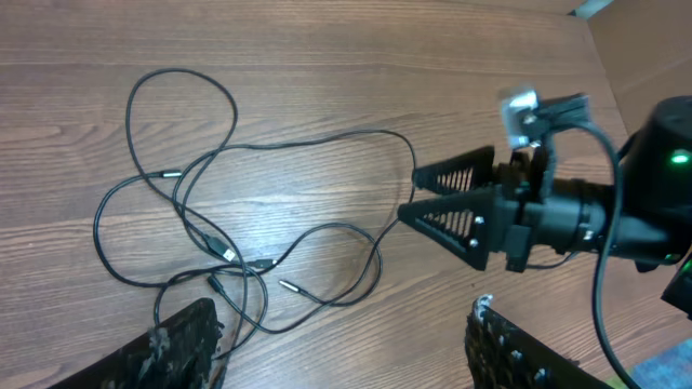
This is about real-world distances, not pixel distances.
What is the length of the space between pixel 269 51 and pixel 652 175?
0.523 m

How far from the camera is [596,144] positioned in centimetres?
81.1

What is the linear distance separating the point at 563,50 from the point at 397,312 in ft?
2.516

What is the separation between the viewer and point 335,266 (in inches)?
20.66

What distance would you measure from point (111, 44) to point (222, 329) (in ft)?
1.380

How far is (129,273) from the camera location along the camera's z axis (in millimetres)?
431

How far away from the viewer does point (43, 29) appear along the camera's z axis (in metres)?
0.462

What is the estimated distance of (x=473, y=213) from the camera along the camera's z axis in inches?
10.20

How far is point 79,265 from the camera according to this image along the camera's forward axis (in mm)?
415

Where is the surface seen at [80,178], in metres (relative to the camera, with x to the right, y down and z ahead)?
(-0.335, -0.021, 0.437)

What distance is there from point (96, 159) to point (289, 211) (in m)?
0.257

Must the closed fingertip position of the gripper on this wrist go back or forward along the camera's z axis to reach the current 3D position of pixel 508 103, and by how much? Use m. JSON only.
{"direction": "forward", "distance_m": 0.154}

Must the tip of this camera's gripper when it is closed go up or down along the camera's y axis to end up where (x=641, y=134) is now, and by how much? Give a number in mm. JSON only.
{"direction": "up", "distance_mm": 75}

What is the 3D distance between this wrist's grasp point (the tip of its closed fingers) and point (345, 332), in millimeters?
444

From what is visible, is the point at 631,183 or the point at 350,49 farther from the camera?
the point at 350,49

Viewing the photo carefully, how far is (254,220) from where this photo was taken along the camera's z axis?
49.9cm

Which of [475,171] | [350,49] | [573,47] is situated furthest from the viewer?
[573,47]

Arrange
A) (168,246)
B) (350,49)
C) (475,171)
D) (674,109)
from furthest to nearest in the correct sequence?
(350,49)
(168,246)
(475,171)
(674,109)

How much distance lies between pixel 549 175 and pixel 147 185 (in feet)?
1.509

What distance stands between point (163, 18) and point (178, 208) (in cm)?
29.2

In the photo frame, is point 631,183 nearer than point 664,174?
No

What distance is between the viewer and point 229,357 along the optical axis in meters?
0.446

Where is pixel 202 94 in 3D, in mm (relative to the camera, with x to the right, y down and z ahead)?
(-213, -148, 516)

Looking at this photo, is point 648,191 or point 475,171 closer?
point 648,191

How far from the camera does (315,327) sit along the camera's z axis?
0.494 metres

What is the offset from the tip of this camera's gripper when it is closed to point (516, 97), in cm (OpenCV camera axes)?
(12.1, -10.3, 15.3)

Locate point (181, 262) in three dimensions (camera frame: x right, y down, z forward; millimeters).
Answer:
(-216, 87, 454)
